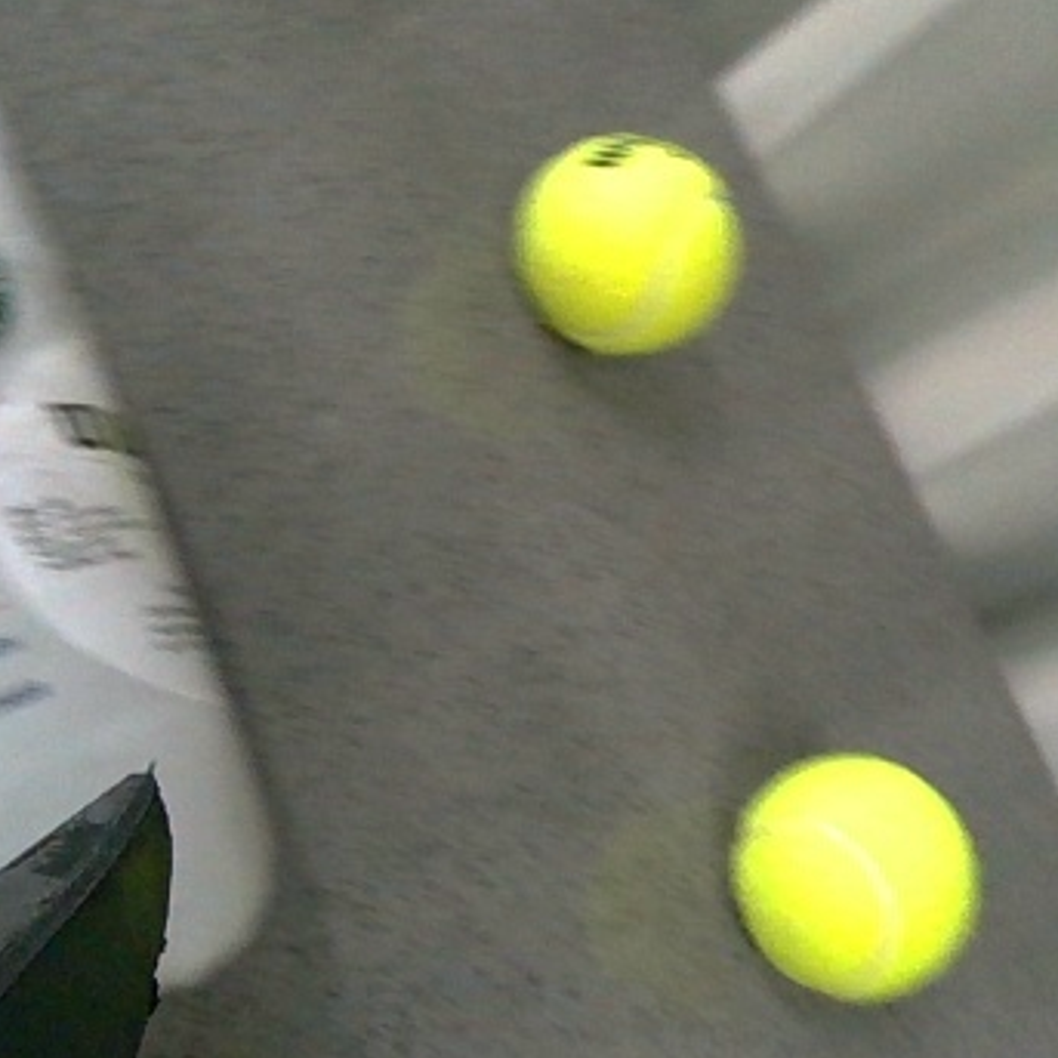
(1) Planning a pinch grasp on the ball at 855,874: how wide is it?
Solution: I'd put it at 7.0 cm.
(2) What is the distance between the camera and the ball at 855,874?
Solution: The camera is 33.4 cm from the ball at 855,874.
